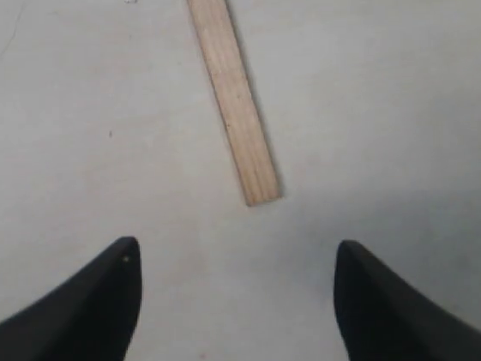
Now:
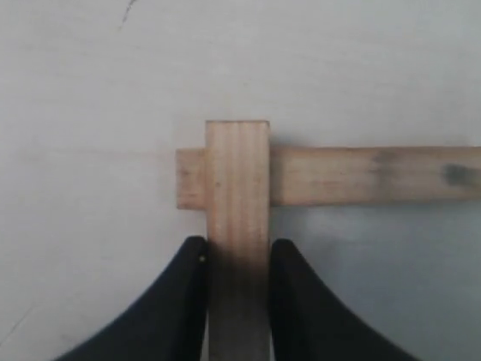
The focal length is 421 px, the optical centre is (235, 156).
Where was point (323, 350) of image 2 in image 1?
on the gripper
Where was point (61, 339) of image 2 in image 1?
[41, 17]
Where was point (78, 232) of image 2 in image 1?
out of view
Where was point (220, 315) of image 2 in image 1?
on the gripper
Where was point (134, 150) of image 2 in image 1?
out of view
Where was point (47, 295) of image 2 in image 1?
out of view
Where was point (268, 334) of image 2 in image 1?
on the gripper
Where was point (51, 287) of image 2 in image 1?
out of view
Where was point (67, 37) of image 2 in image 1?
out of view
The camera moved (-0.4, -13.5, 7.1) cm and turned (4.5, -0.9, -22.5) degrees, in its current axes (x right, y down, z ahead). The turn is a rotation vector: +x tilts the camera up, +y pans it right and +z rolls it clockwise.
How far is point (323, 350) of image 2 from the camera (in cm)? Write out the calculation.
Same point in image 1: it moves with the camera, so can't triangulate
Estimated depth ≈ 6.6 cm
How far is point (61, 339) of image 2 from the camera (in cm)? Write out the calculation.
Same point in image 1: (41, 17)
Lens distortion: small
Without the rotation = (41, 17) rotated by (-4.5, 0.9, 22.5) degrees = (113, -7)
Shift in y = -7 − 339 = -346 px
Pixels from centre = -7 − 156 = -163 px
Depth = (focal length × move down − pixels from centre × move ahead) ÷ shift = (421 × (-13.5) − (-163) × 7.1) ÷ (-346) = (-5683.5 − (-1157.3)) ÷ (-346) = -4526.2 ÷ (-346) = 13.1 cm
